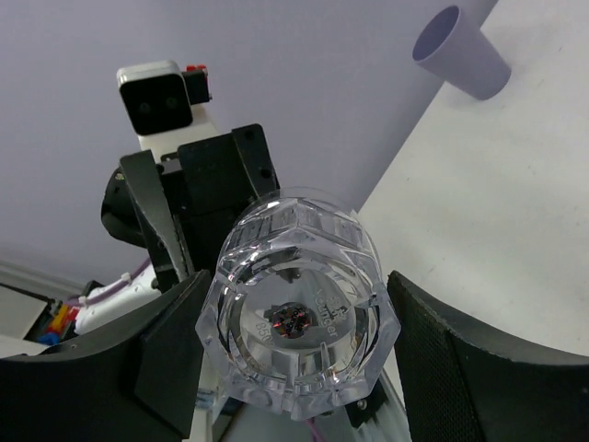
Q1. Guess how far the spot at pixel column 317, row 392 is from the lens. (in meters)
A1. approximately 0.124 meters

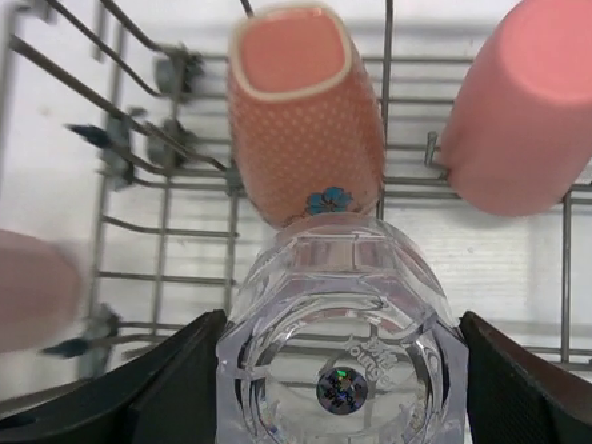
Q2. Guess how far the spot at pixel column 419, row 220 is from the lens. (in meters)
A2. approximately 0.334 meters

